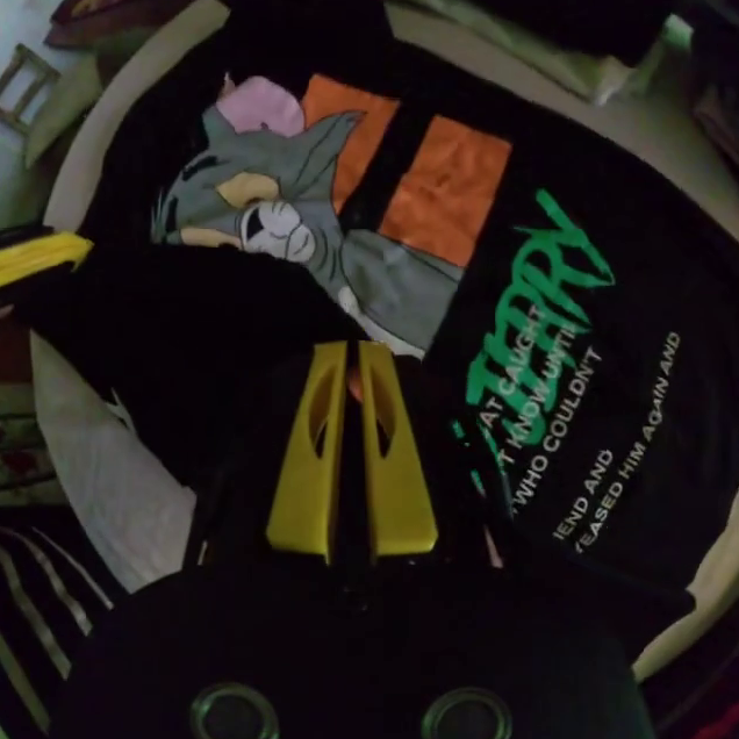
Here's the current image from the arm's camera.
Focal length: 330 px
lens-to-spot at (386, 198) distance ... 22.1 centimetres
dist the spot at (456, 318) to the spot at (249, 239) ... 16.5 centimetres
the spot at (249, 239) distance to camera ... 22.8 centimetres
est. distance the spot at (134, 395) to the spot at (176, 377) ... 5.0 centimetres
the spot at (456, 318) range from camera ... 21.7 centimetres
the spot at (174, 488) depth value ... 24.3 centimetres
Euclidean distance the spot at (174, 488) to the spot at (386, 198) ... 29.5 centimetres
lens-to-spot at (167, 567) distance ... 24.8 centimetres
